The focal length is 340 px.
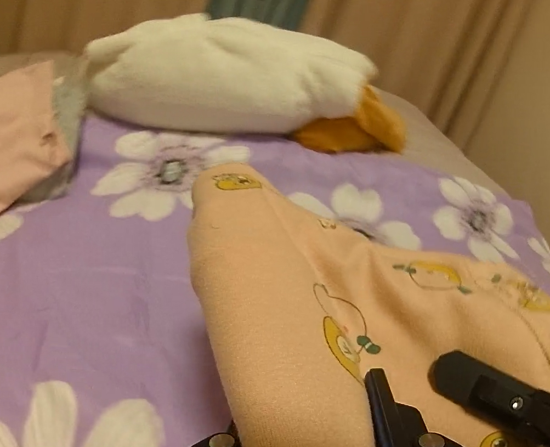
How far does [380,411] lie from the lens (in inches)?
3.05

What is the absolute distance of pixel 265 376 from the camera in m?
0.074

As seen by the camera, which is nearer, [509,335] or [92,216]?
[509,335]

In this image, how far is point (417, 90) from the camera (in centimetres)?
125.9

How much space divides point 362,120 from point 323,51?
13.8 cm

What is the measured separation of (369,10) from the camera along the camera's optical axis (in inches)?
42.14

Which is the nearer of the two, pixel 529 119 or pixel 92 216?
pixel 92 216

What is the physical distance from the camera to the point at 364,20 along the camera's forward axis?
1.096 m

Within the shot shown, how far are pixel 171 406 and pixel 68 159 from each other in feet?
1.271

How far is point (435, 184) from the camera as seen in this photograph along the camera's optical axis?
1.905ft

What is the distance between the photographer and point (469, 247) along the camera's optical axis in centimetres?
52.9

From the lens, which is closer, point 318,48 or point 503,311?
point 503,311

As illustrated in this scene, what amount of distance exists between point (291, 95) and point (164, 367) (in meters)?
0.419

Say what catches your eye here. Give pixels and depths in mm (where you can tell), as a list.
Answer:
- peach-orange garment (308,333)
- purple flowered bedcover (56,311): 263 mm

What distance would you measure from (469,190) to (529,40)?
1.124 meters

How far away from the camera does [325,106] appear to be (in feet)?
1.686

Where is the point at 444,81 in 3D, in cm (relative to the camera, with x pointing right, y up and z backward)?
(69.5, 65.8, -125.2)

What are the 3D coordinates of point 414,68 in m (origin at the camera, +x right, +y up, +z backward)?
(0.531, 0.664, -1.207)
